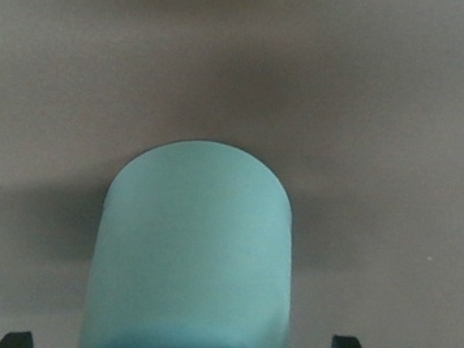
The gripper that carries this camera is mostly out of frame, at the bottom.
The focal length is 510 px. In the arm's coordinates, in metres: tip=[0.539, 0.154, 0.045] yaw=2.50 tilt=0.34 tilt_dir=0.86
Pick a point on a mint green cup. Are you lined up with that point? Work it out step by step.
Mint green cup: at (188, 279)
Spot straight below the gripper: (187, 347)
Error right in the picture ≈ 0.002 m
Error up in the picture ≈ 0.042 m
Picture right, in the arm's axes = (cos(yaw), sin(yaw)) = (cos(2.50), sin(2.50)) = (-0.801, 0.598)
Picture up, in the arm's axes = (-sin(yaw), cos(yaw)) = (-0.598, -0.801)
Move = error right × picture right + error up × picture up = 0.002 × (-0.801, 0.598) + 0.042 × (-0.598, -0.801) = (-0.027, -0.032) m
Goal = tip + move = (0.539, 0.154) + (-0.027, -0.032) = (0.512, 0.122) m
Distance to move = √((-0.027)² + (-0.032)²) = 0.042 m
Lined up (within 0.02 m)? 0.042 ≥ 0.02, so no
